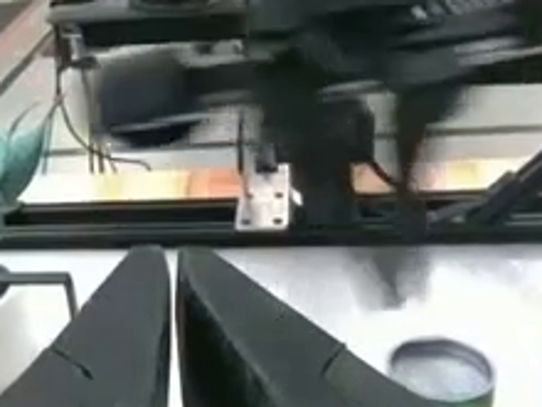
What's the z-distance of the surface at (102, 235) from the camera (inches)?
Approx. 31.5 inches
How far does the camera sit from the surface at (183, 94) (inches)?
Approx. 11.0 inches
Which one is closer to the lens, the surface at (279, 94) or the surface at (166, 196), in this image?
The surface at (279, 94)
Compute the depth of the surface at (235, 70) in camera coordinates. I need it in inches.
Approx. 11.2 inches
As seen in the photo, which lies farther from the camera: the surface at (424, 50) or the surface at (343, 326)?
The surface at (343, 326)
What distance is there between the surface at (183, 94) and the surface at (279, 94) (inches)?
Approx. 1.3 inches
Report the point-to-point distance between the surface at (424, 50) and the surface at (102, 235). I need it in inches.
Approx. 22.6 inches
